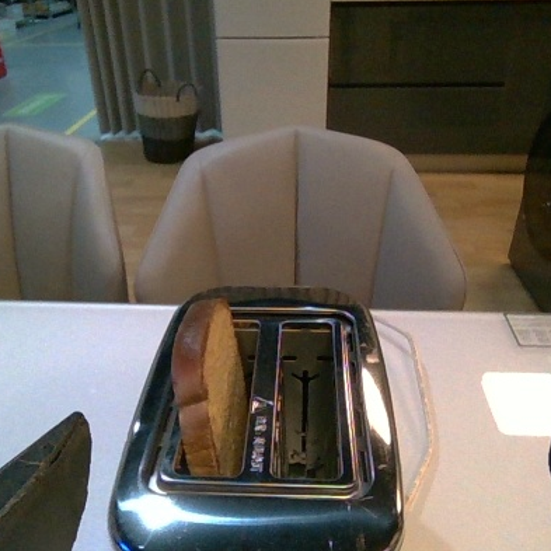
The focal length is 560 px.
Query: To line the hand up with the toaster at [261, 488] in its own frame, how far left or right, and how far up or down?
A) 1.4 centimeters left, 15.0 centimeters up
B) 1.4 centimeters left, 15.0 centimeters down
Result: B)
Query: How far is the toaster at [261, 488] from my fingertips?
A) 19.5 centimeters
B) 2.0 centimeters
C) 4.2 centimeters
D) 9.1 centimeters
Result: A)
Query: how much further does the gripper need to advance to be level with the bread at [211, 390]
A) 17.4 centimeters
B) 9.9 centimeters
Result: A)
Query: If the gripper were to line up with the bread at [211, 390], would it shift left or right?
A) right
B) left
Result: B)
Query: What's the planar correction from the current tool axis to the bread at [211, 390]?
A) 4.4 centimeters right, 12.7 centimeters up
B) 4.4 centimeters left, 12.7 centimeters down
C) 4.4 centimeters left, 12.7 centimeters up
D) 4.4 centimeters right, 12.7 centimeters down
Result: B)
